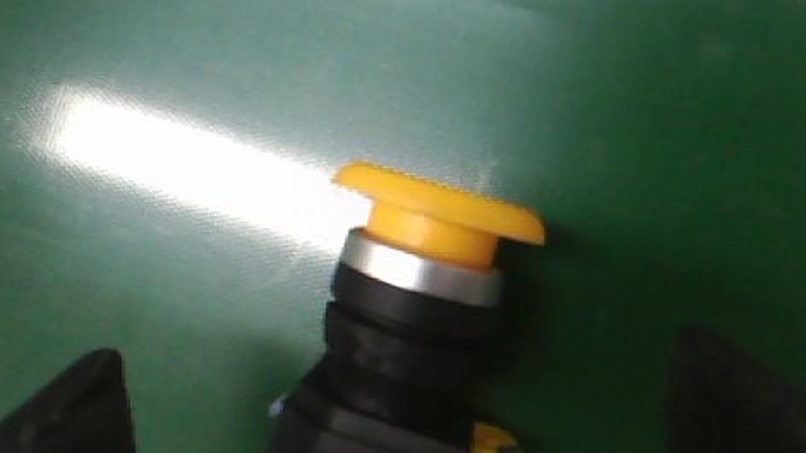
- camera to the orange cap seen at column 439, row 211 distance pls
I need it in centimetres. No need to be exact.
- 14 cm
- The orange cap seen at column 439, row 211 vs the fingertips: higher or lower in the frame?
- higher
